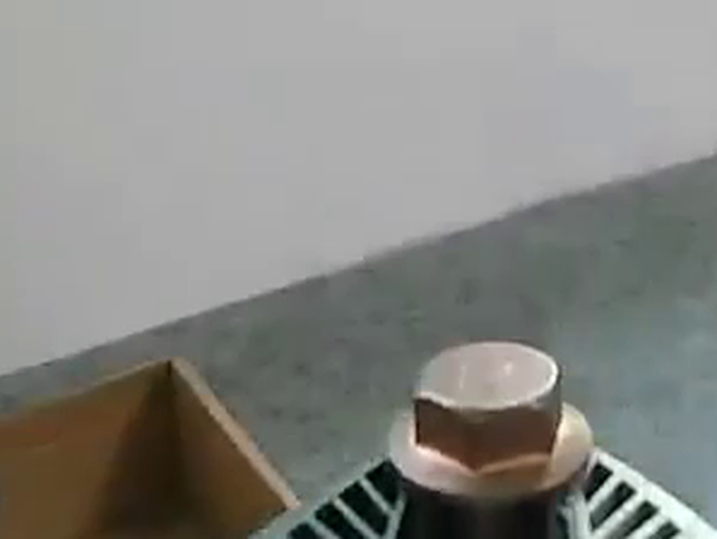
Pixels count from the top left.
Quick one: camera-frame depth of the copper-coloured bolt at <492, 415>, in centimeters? 10.7 centimeters
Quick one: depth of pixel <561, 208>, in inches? 24.7 inches
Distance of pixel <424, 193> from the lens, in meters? 0.575 meters
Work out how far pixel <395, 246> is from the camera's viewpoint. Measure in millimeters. 582 millimeters
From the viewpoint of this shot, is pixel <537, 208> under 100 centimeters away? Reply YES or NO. YES
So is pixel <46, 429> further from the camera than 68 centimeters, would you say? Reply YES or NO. NO
